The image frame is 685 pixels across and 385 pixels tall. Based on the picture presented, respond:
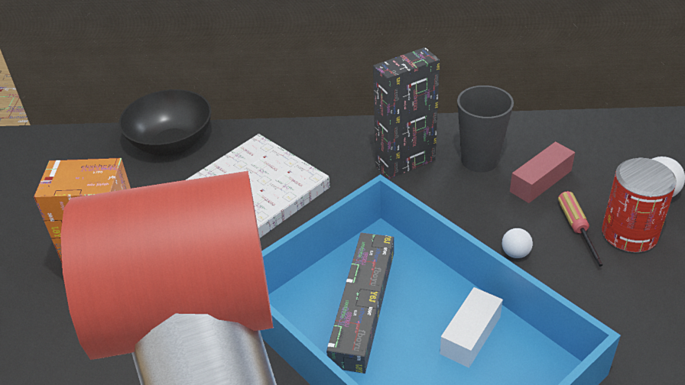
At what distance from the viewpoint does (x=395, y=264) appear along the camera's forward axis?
105.1cm

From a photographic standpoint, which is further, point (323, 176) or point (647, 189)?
point (323, 176)

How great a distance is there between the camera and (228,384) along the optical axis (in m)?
0.385

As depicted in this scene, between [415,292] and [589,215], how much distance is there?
0.948ft

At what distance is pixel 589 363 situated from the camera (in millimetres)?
837

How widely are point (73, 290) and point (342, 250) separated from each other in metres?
0.714

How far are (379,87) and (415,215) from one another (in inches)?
7.42

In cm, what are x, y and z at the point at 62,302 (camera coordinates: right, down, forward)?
(-36.9, 14.6, 103.3)

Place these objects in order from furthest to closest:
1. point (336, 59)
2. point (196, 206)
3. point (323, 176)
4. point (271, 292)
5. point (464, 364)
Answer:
point (336, 59) > point (323, 176) > point (271, 292) > point (464, 364) > point (196, 206)

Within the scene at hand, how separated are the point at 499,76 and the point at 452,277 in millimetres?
635

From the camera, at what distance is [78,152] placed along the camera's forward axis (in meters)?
1.267

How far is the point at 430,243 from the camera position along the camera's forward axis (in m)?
1.050

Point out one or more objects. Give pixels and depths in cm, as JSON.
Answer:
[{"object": "can", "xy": [638, 204], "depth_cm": 99.1}, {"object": "cup", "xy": [483, 130], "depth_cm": 111.9}, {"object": "box", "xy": [361, 303], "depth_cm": 96.0}, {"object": "ball", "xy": [517, 243], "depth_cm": 102.7}]

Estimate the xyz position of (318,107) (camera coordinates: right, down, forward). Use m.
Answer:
(-0.049, -0.174, 1.597)

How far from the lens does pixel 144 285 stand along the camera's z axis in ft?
1.240

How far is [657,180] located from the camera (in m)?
0.992

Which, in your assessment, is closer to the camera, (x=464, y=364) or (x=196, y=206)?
(x=196, y=206)

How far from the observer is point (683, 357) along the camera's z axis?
925 mm
